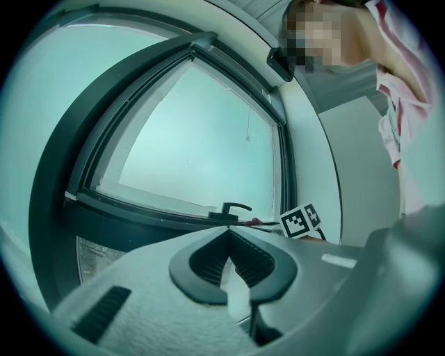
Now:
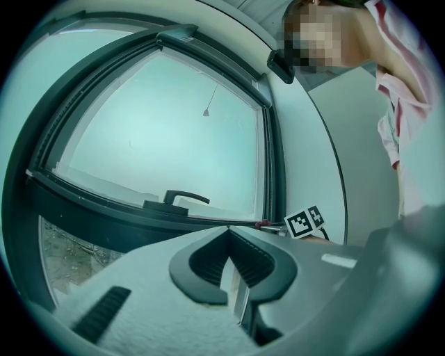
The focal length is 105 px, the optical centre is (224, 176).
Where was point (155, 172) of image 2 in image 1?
[211, 188]
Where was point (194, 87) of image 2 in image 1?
[227, 106]
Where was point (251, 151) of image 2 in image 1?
[270, 165]
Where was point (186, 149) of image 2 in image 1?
[230, 166]
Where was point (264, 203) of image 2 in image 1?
[281, 208]
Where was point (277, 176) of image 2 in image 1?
[290, 187]
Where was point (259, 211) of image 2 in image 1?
[276, 214]
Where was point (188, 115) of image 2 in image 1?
[228, 135]
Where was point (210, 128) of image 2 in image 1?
[243, 147]
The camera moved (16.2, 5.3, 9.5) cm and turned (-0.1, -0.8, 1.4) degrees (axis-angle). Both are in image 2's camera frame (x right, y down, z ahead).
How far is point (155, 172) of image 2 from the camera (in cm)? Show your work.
Match in image 1: (211, 188)
Lens distortion: too large to triangulate
Depth by eye ≈ 27.8 cm
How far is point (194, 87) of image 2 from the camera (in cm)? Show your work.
Match in image 1: (227, 106)
Lens distortion: too large to triangulate
Depth by eye ≈ 41.4 cm
